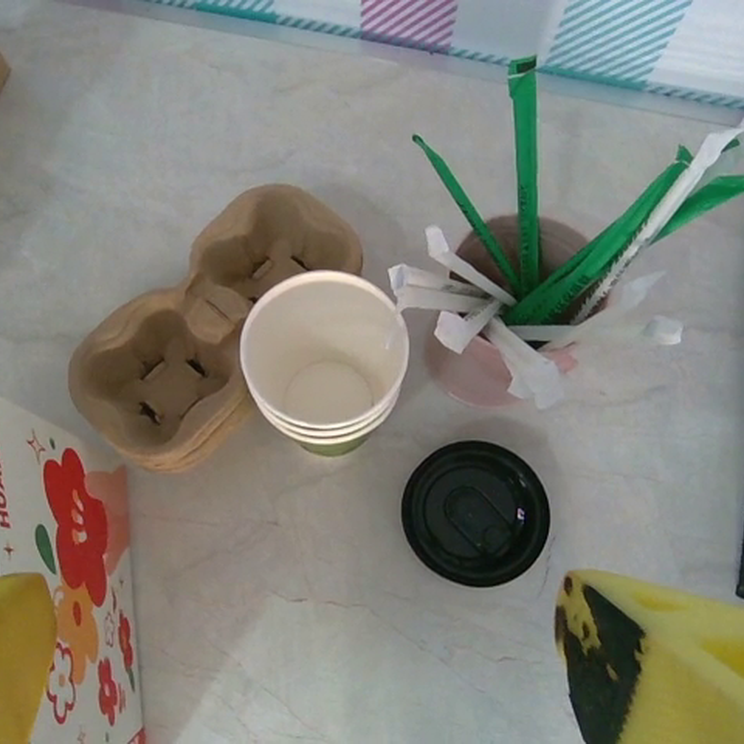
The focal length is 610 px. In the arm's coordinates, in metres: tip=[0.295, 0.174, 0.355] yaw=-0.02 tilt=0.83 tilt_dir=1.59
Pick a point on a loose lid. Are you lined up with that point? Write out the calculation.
Loose lid: pixel (475, 513)
Spot straight below the gripper: (330, 608)
Gap right in the picture: about 0.097 m
Gap up in the picture: about 0.057 m
Picture right, in the arm's axes = (cos(yaw), sin(yaw)) = (cos(-0.02), sin(-0.02)) = (1.000, -0.020)
Picture up, in the arm's axes = (-sin(yaw), cos(yaw)) = (0.020, 1.000)
Move = gap right * picture right + gap up * picture up = 0.097 * (1.000, -0.020) + 0.057 * (0.020, 1.000) = (0.098, 0.055) m
Target = tip + move = (0.295, 0.174) + (0.098, 0.055) = (0.393, 0.229) m
Distance to move = sqrt(0.098^2 + 0.055^2) = 0.112 m
Lined up (within 0.02 m)? 0.112 >= 0.02, so no
